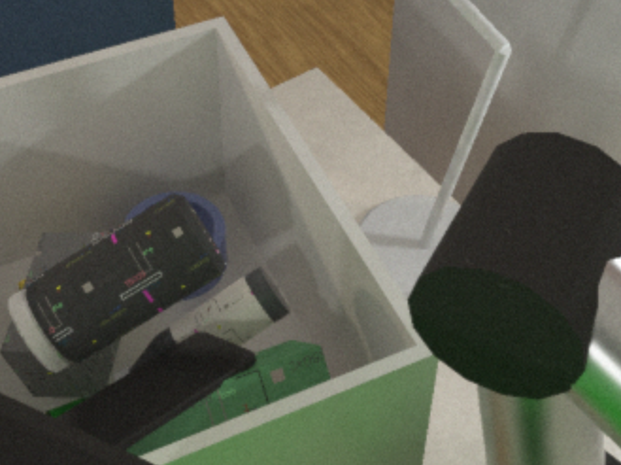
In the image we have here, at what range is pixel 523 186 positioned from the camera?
2.270 feet

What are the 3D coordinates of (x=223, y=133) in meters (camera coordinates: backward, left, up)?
(-1.199, 0.083, 0.095)

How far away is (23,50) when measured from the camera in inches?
62.85

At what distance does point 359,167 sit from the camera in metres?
1.30

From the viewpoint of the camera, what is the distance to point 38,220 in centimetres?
118.2

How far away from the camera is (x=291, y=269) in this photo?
1132 mm

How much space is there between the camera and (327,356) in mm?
1115

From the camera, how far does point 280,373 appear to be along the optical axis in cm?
93.7

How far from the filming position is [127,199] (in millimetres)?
1214

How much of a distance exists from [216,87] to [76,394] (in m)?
0.31

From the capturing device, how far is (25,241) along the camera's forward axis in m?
1.20

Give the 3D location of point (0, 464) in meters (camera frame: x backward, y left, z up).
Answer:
(-0.615, 0.149, -0.111)

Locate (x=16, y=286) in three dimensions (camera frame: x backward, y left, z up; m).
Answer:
(-1.190, 0.275, -0.050)
